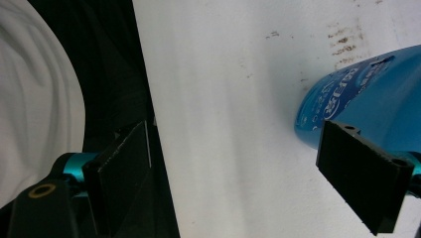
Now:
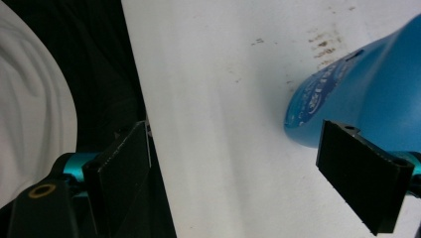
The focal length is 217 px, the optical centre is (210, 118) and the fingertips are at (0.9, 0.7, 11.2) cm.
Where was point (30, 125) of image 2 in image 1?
[36, 116]
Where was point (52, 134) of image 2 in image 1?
[59, 125]
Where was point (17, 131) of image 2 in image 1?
[22, 123]
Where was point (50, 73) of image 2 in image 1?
[57, 61]
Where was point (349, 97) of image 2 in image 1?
[373, 110]
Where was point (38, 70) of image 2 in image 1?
[45, 58]
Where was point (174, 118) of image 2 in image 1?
[180, 112]
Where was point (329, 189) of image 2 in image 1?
[332, 191]
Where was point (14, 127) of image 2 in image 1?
[19, 119]
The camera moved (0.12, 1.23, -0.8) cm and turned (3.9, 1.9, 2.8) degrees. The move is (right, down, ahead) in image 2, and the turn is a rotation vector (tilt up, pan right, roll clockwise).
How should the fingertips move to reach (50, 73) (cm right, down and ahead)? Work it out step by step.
In image 1: (57, 61)
Lens distortion: small
With the camera's turn undone = (57, 61) rotated by (-3.9, -1.9, -2.8) degrees = (46, 83)
Parallax in y = 83 - 73 = 10 px
Pixels from centre = 83 - 118 = -35 px
Depth = (focal length * move down - pixels from centre * move ahead) / parallax = (217 * 1.23 - (-35) * (-0.8)) / 10 = (266.91 - 28) / 10 = 238.91 / 10 = 23.9 cm
Right of the camera ~ -17.9 cm
Down from the camera ~ -5.0 cm
From the fingertips = (right, down, depth) - fingertips = (-17.9, -5.0, 23.9) - (0.9, 0.7, 11.2) = (-18.8, -5.7, 12.7) cm
Between the fingers? no
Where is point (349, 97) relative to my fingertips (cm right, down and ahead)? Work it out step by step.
In image 1: (373, 110)
Lens distortion: small
With the camera's turn undone = (373, 110) rotated by (-3.9, -1.9, -2.8) degrees = (362, 117)
Parallax in y = 117 - 97 = 20 px
Pixels from centre = 117 - 118 = -1 px
Depth = (focal length * move down - pixels from centre * move ahead) / parallax = (217 * 1.23 - (-1) * (-0.8)) / 20 = (266.91 - 0.8) / 20 = 266.11 / 20 = 13.3 cm
Right of the camera = (x - centre x) * depth / focal length = (349 - 210) * 13.3 / 217 = 8.5 cm
Down from the camera = (y - centre y) * depth / focal length = (97 - 118) * 13.3 / 217 = -1.3 cm
From the fingertips = (right, down, depth) - fingertips = (8.5, -1.3, 13.3) - (0.9, 0.7, 11.2) = (7.6, -2.0, 2.1) cm
Between the fingers? no
